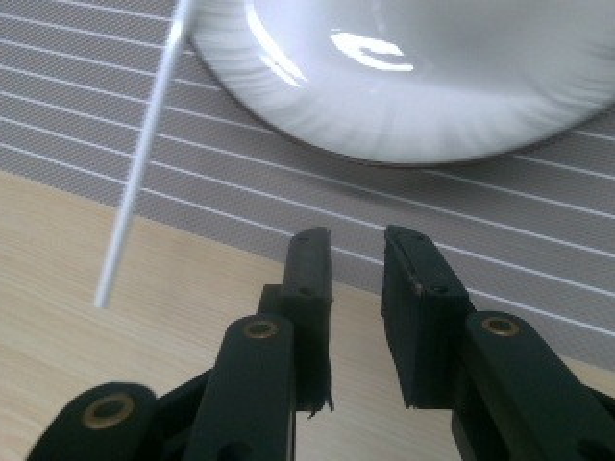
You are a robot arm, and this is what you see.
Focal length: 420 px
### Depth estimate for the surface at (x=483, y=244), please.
15.1 centimetres

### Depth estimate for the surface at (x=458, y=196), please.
15.4 centimetres

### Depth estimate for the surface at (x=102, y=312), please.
19.6 centimetres

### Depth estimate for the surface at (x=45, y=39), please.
20.9 centimetres

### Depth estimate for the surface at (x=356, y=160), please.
13.1 centimetres

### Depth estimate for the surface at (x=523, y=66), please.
13.9 centimetres

